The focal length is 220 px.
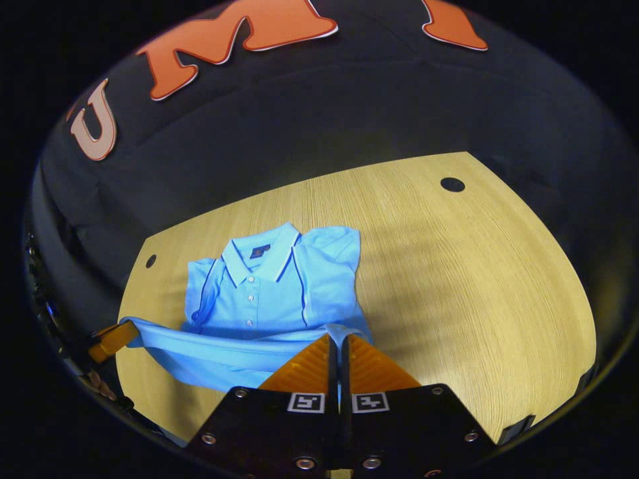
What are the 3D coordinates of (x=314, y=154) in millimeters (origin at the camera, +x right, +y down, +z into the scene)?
(-13, -209, 427)

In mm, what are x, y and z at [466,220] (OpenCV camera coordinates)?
(249, -39, 300)

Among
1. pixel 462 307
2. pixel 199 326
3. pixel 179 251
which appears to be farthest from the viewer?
pixel 179 251

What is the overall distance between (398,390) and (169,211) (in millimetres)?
672

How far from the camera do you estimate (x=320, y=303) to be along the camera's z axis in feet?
0.88

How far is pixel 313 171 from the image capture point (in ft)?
1.59

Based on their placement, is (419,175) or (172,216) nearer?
(419,175)

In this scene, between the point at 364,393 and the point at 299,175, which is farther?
the point at 299,175

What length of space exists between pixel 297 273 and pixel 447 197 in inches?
12.40

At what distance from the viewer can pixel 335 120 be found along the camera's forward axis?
1.139ft

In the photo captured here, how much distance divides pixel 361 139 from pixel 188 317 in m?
0.51

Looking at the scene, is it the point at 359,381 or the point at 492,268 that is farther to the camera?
the point at 492,268

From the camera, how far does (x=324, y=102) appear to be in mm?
310

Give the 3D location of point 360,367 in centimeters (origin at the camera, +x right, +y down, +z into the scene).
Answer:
(2.0, 7.7, 9.3)

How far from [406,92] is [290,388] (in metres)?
0.47

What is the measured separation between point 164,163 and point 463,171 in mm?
688

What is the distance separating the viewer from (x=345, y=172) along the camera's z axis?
0.48 m

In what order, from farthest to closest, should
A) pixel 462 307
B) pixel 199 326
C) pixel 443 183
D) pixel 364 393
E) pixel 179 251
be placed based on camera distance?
pixel 179 251, pixel 443 183, pixel 199 326, pixel 462 307, pixel 364 393

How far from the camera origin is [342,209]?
40.5cm

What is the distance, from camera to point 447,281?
24.8cm

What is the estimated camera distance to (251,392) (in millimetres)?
65

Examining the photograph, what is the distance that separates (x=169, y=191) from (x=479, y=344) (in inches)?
28.09

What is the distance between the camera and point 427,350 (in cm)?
19.8
